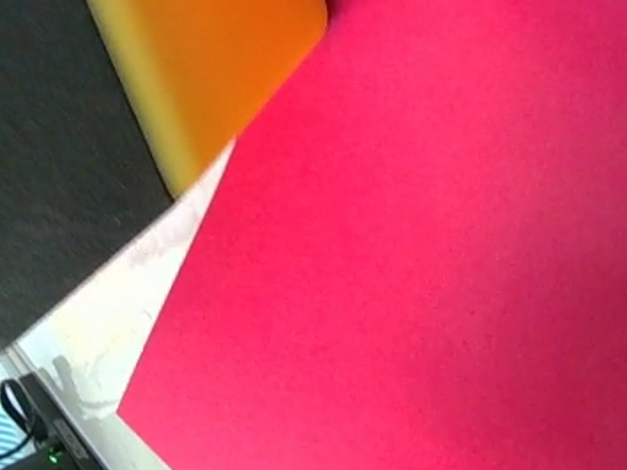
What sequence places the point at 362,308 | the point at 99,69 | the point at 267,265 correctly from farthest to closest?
1. the point at 267,265
2. the point at 362,308
3. the point at 99,69

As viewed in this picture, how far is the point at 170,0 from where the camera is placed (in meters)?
0.084

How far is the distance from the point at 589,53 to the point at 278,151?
0.215 feet

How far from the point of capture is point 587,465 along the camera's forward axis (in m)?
0.097

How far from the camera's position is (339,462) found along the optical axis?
0.498 feet

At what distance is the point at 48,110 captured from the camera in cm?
8.2

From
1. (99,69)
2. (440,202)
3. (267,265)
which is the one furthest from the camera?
(267,265)

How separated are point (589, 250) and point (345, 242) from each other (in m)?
0.049

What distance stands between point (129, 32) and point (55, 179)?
0.067 feet

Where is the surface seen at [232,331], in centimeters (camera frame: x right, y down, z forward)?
(-2.0, 2.4, 17.0)

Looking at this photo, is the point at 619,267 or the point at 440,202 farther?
the point at 440,202

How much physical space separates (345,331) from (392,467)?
0.095ft

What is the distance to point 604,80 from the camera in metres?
0.077

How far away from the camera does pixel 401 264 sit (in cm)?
11.5

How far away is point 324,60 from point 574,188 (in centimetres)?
4.7

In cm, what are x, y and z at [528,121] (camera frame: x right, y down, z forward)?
(2.7, -1.4, 8.6)

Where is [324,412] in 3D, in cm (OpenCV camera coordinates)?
(0.2, 3.9, 15.0)

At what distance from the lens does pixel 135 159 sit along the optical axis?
87 millimetres

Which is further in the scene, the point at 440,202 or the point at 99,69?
the point at 440,202

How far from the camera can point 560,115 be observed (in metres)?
0.083

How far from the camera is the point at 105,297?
0.269 metres

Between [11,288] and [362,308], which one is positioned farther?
[362,308]

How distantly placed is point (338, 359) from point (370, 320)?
16 mm
